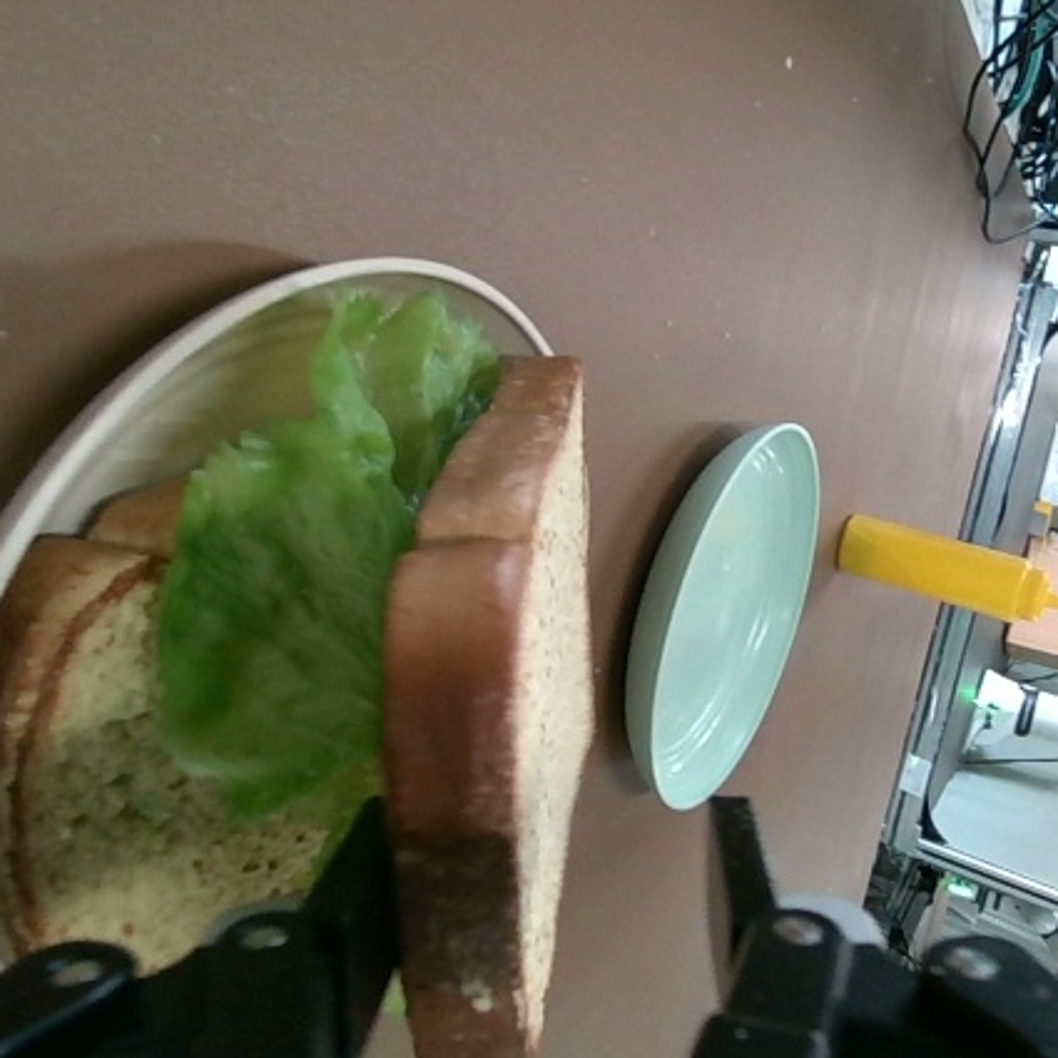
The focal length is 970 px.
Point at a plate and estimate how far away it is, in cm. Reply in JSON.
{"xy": [730, 571], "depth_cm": 51.7}
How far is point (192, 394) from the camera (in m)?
0.190
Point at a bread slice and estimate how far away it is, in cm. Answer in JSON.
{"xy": [489, 613], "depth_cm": 12.0}
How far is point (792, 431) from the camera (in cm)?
49.9
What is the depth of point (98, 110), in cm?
17.3
